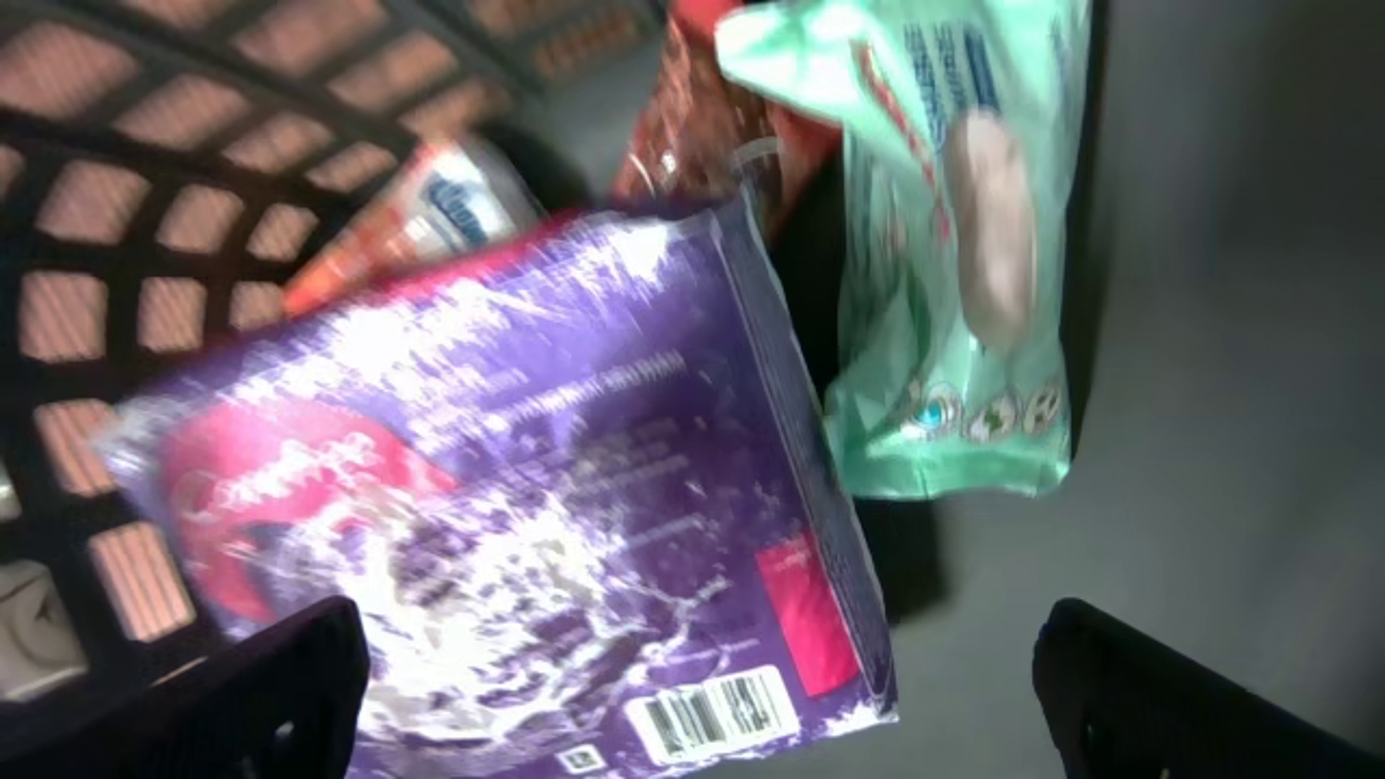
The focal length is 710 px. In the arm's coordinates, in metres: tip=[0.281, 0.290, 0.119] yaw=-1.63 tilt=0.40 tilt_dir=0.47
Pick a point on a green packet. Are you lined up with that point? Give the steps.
Green packet: pixel (944, 76)
Spot straight below the gripper: (732, 552)
Error right in the image ≈ 0.036 m
Error up in the image ≈ 0.090 m
Image right, in the arm's axes = (cos(yaw), sin(yaw)) = (cos(-1.63), sin(-1.63)) = (-0.059, -0.998)
Image up, in the arm's axes = (-sin(yaw), cos(yaw)) = (0.998, -0.059)
Move = error right * image right + error up * image up = 0.036 * (-0.059, -0.998) + 0.090 * (0.998, -0.059) = (0.088, -0.041) m
New position = tip + move = (0.281, 0.290) + (0.088, -0.041) = (0.369, 0.249) m
Distance to move = sqrt(0.088^2 + (-0.041)^2) = 0.097 m
Lined up (within 0.02 m)? 0.097 >= 0.02, so no
